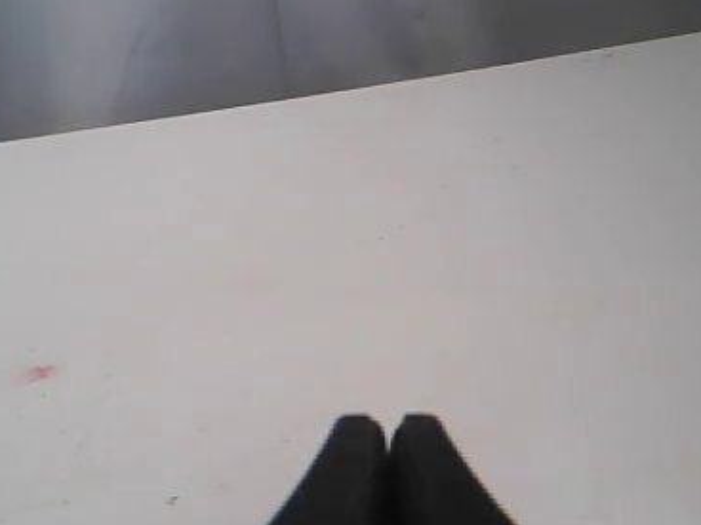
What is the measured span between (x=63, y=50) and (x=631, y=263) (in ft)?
2.104

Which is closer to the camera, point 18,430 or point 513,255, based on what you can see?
point 18,430

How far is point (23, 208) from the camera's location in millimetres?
636

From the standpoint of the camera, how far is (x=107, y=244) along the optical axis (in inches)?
22.54

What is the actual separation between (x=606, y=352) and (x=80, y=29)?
26.22 inches

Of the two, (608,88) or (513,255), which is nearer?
(513,255)

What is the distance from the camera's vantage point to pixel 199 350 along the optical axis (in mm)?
465

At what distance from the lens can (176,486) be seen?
38.8 centimetres

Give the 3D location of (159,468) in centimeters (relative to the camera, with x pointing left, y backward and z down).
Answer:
(8.1, -39.9, 8.7)

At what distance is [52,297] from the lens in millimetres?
530

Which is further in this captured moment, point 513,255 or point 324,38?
point 324,38

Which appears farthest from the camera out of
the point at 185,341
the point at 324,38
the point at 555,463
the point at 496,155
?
the point at 324,38

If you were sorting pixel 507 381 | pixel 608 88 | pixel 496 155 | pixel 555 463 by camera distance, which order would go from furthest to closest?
pixel 608 88, pixel 496 155, pixel 507 381, pixel 555 463

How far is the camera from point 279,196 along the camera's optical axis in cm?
58.8

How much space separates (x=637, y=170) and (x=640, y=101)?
95 millimetres

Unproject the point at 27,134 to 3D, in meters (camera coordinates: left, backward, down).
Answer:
(0.320, -0.947, -0.127)

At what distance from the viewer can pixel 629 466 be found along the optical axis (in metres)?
0.354

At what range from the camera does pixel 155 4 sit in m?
0.894

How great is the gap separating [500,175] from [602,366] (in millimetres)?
187

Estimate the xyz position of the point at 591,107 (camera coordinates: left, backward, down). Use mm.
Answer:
(-159, -620, -103)

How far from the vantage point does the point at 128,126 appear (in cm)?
72.3

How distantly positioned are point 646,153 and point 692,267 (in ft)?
0.405

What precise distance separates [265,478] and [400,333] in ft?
0.336
